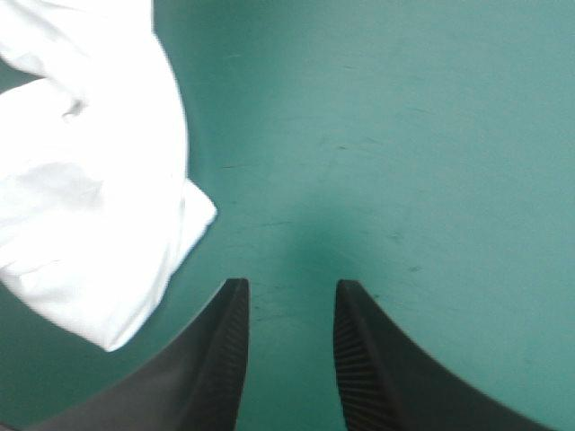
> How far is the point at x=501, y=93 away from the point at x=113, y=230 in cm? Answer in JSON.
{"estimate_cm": 27.7}
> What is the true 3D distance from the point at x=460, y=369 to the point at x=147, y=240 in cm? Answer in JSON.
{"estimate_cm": 22.3}
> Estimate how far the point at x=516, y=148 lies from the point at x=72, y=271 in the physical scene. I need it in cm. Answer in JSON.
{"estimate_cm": 30.5}
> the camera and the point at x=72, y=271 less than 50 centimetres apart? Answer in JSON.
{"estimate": true}
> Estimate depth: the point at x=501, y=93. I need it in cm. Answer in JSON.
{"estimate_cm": 29.5}
